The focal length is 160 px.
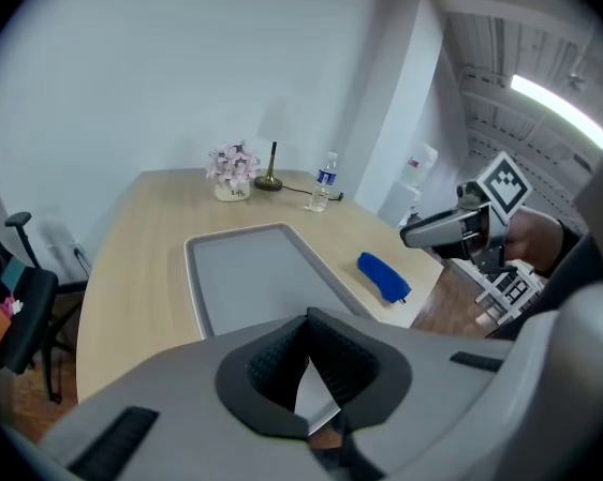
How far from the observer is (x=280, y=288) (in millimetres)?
301

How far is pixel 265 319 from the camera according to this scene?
0.247m

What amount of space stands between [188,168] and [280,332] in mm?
928

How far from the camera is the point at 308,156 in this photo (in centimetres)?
104.2

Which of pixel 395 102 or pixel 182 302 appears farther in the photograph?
pixel 395 102

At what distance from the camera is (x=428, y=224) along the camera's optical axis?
195 mm

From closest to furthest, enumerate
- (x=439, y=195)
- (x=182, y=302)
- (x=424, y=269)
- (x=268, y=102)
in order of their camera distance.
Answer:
(x=182, y=302) < (x=424, y=269) < (x=268, y=102) < (x=439, y=195)

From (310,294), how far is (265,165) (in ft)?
2.832

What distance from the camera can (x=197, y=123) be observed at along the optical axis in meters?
0.586

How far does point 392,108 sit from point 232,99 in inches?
39.76

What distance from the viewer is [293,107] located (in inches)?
30.31

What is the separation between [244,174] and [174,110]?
0.562 m

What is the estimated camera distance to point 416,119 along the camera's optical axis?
3.247 feet

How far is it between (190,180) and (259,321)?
65.8 cm

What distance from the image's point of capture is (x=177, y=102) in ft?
1.558

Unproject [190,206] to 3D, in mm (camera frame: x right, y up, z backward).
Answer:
(-356, 106, -453)

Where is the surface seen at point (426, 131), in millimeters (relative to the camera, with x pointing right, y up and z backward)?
(1738, 1507, -1616)

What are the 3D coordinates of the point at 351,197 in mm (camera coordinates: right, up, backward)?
(401, 344, -1235)

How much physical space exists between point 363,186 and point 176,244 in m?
1.234

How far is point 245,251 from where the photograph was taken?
352mm

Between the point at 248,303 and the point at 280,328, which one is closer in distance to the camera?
the point at 280,328

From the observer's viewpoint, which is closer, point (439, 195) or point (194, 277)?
point (194, 277)

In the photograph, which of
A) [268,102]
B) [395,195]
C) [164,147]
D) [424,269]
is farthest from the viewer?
[395,195]
